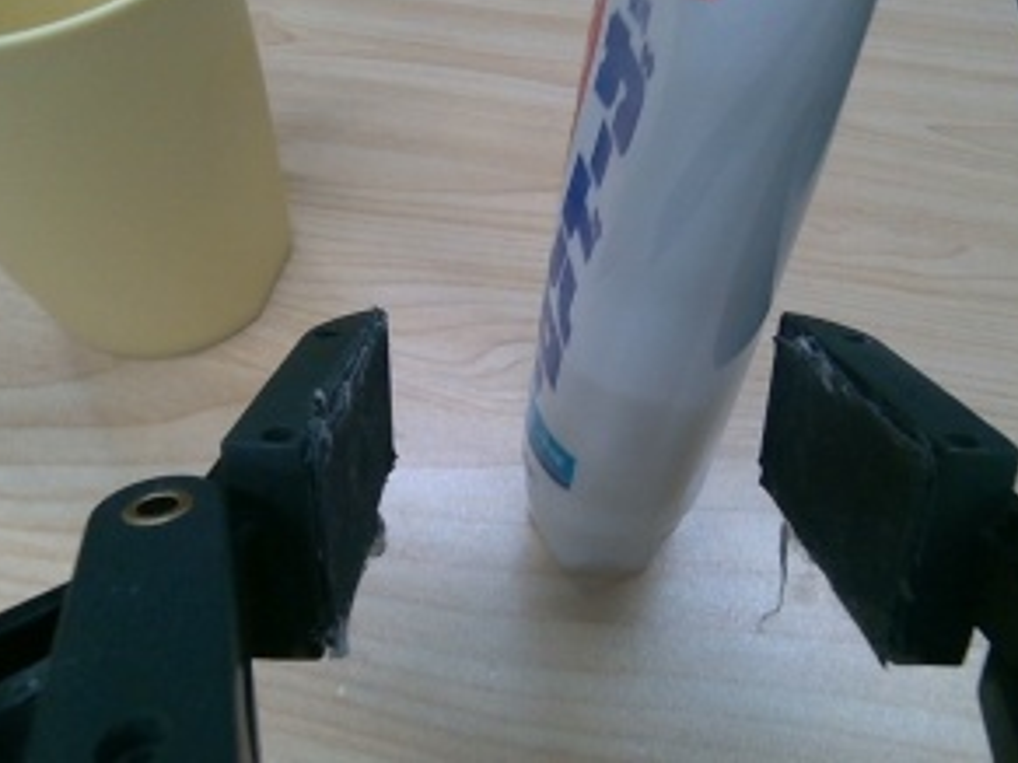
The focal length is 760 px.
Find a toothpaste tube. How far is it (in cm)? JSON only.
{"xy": [732, 1], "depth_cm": 6.9}
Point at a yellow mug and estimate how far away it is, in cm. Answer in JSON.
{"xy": [29, 50], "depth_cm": 13.2}
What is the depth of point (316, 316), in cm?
22.3
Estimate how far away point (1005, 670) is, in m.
0.07
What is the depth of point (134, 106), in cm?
15.0
